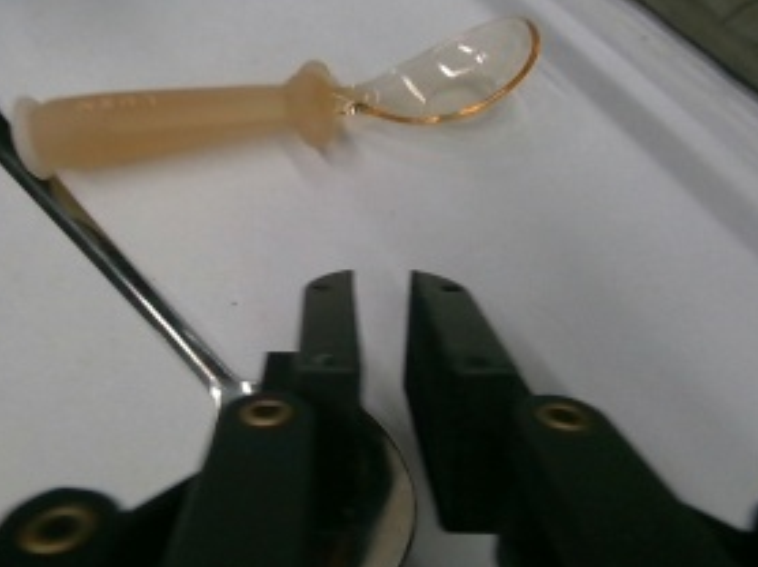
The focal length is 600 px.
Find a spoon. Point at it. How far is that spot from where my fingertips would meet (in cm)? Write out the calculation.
Where the fingertips would meet: at (367, 310), depth ≈ 11.2 cm
Spoon: at (94, 132), depth ≈ 14.5 cm
Forward = object depth − fingertip depth = 14.5 − 11.2 = 3.3 cm
Right of the fingertips ≈ -6.4 cm
Down from the fingertips ≈ -4.2 cm
Distance = √(forward² + right² + down²) = √(3.3² + (-6.4)² + (-4.2)²) = 8.3 cm
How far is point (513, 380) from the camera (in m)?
0.073
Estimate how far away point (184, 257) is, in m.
0.144
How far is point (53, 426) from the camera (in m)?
0.131
